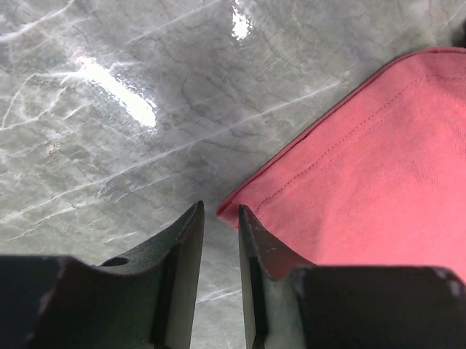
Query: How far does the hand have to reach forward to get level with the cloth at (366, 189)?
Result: 1.9 centimetres
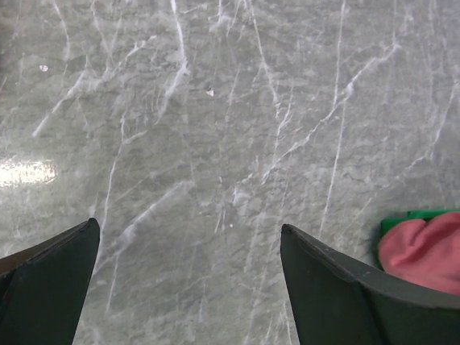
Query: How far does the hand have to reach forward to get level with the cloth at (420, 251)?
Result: 12.9 centimetres
